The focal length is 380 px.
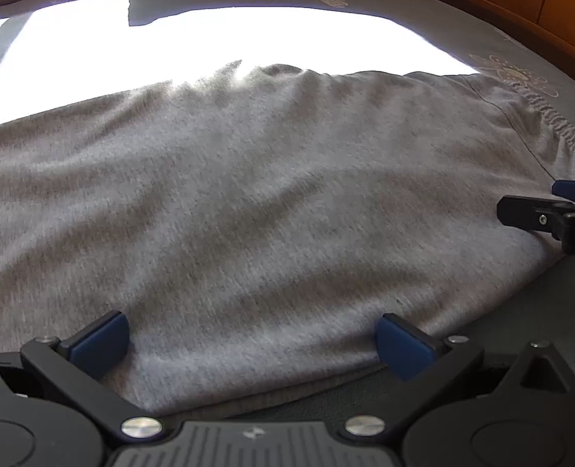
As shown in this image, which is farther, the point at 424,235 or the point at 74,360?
the point at 424,235

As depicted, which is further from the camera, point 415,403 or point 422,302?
point 422,302

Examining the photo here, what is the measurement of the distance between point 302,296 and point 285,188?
0.211 feet

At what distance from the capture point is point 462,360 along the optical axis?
0.086m

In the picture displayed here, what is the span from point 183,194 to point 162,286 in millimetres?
56

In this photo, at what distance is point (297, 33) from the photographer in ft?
1.401

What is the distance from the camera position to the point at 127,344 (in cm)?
13.4

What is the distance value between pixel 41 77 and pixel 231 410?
1.142 feet

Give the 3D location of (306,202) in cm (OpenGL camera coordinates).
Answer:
(1.0, 1.6, -19.4)

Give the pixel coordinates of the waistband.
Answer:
(574, 132)

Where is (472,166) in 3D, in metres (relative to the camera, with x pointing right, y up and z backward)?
(0.136, 0.048, -0.250)

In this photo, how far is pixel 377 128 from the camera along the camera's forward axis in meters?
0.267

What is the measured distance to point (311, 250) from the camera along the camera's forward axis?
177mm

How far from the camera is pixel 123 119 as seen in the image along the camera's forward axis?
0.786 ft

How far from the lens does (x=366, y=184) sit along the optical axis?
20.8cm

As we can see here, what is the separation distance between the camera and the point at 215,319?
0.150 metres

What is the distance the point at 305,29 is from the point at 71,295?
438 millimetres

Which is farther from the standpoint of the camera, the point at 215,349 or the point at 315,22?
the point at 315,22
